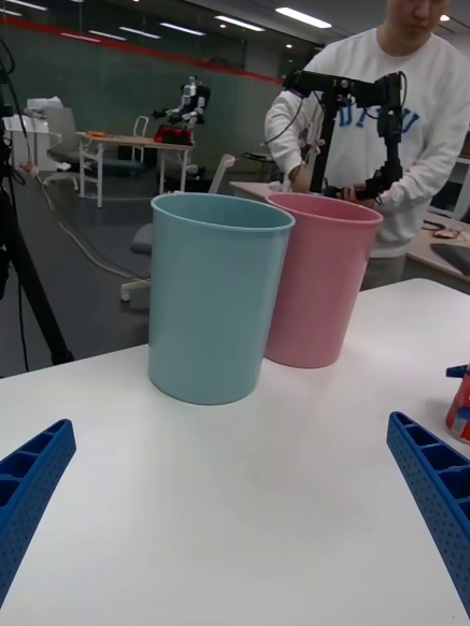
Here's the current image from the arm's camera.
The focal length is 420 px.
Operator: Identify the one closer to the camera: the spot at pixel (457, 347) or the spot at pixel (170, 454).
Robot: the spot at pixel (170, 454)
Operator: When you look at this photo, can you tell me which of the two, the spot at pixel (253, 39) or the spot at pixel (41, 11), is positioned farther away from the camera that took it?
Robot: the spot at pixel (253, 39)
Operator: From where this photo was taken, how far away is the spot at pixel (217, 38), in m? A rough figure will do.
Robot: 5.1 m
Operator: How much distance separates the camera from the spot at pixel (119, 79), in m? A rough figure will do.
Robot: 4.8 m
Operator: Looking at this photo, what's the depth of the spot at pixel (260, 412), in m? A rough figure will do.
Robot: 0.5 m
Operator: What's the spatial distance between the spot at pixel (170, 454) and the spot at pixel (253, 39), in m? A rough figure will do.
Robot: 6.0 m
